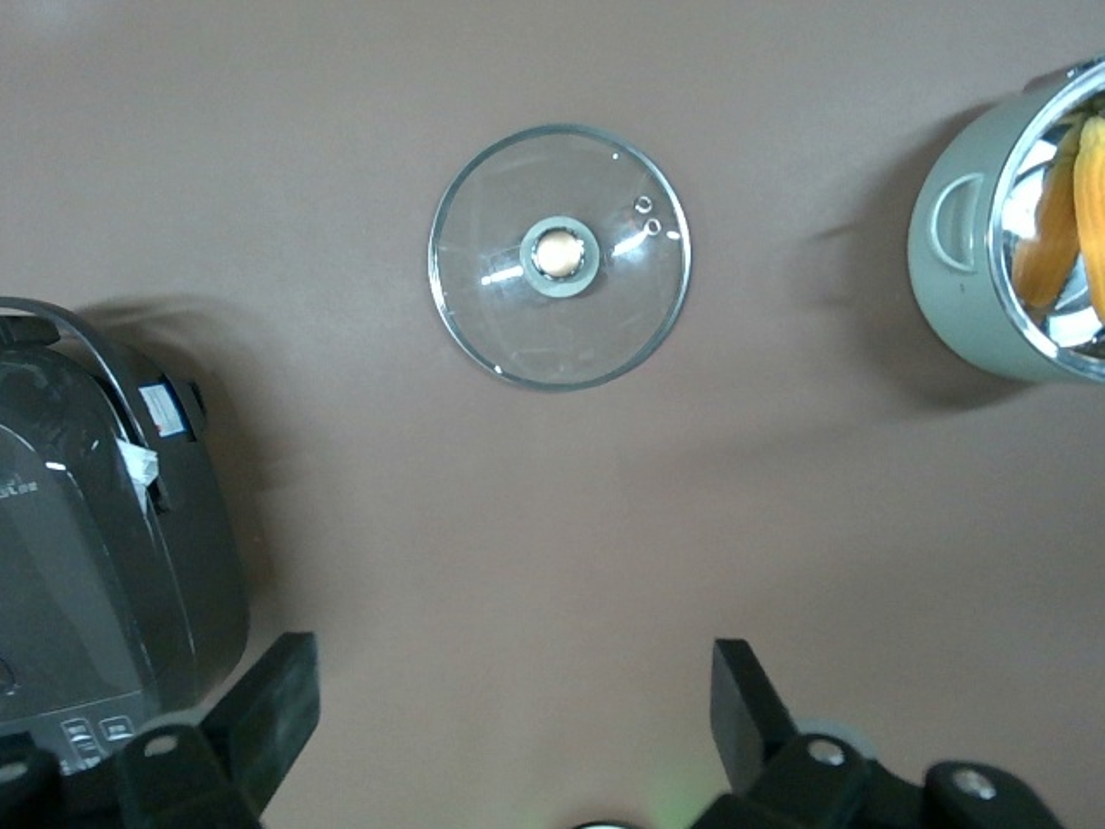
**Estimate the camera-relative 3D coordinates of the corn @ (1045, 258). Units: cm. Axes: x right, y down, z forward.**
(39.4, -13.3, 53.6)

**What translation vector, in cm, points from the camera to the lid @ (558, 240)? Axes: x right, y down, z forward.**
(0.1, -16.3, 60.4)

